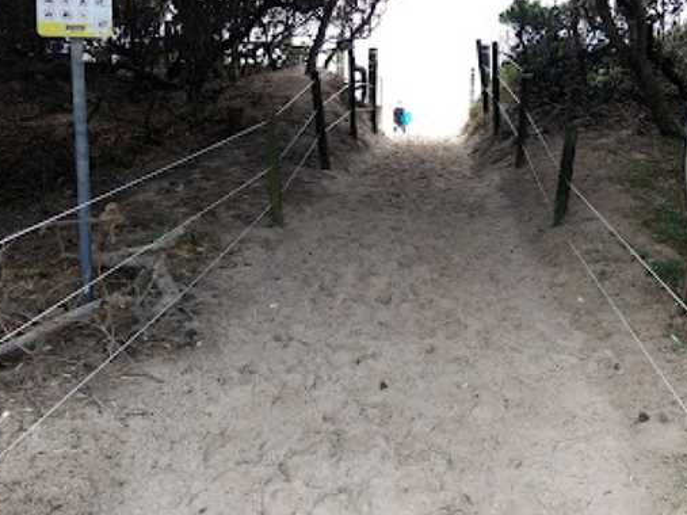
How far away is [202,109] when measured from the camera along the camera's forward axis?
1076cm

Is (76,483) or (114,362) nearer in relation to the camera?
(76,483)

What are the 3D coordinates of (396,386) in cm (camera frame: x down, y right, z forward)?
(66, 27, 459)

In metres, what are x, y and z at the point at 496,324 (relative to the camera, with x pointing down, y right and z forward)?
(0.40, 0.92, 5.32)

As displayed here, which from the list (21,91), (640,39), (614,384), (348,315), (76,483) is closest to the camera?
(76,483)

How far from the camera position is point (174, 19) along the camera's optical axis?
1035cm

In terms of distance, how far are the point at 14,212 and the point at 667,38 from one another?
7.90 m

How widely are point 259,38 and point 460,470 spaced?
31.6ft

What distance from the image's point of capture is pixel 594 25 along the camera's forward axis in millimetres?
10357

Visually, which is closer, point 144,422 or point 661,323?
point 144,422

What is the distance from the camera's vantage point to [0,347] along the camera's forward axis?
14.7 feet

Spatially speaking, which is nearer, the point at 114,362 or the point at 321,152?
the point at 114,362

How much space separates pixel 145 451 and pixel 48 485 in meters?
0.45

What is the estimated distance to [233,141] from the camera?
933 cm

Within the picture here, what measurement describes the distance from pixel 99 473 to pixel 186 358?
109 cm

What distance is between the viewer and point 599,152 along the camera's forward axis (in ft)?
27.3

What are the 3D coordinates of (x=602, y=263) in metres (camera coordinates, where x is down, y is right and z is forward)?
(0.04, 1.75, 5.89)

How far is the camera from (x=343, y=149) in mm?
10397

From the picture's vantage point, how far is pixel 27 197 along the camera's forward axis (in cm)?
788

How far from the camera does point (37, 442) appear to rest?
12.9 feet

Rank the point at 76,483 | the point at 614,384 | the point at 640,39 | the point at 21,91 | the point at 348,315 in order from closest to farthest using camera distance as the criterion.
the point at 76,483 → the point at 614,384 → the point at 348,315 → the point at 640,39 → the point at 21,91

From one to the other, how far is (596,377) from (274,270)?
236 cm

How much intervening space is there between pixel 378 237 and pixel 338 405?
2650mm
